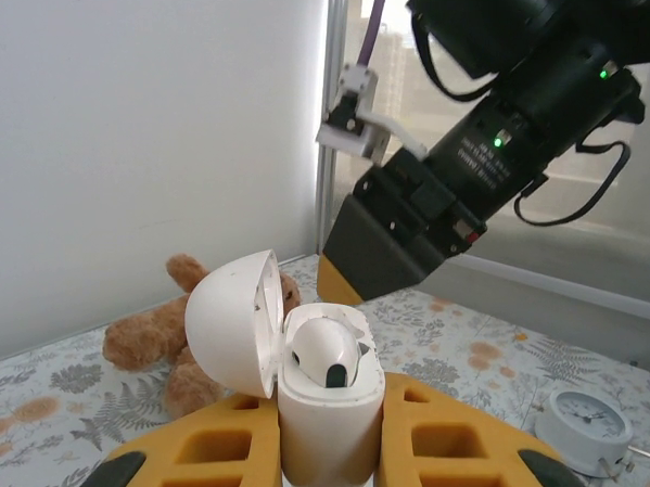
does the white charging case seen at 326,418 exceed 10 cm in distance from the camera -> Nope.
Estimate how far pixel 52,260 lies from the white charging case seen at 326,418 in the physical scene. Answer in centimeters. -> Approx. 68 cm.
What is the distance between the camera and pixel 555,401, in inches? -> Approx. 18 in.
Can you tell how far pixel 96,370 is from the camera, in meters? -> Approx. 0.54 m.
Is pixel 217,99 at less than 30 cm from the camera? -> Nope.
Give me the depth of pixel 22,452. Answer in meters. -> Approx. 0.41 m.
